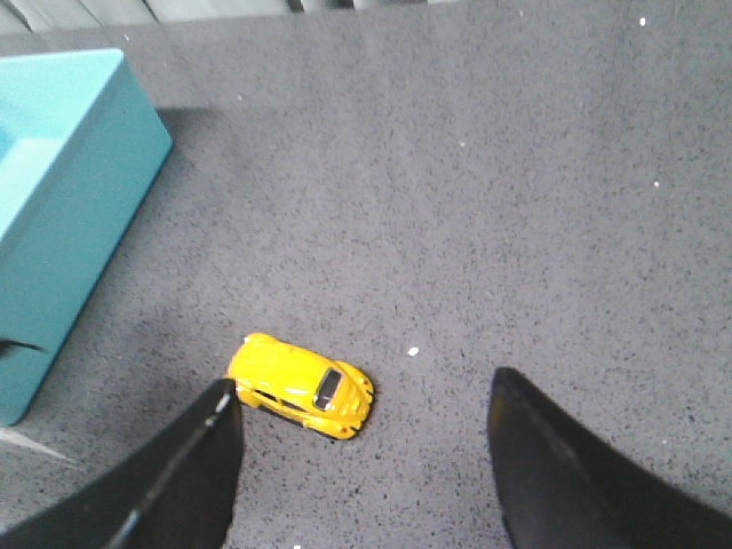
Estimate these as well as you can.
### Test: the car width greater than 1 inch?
yes

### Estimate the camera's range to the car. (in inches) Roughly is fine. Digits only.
14

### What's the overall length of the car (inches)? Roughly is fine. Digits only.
4

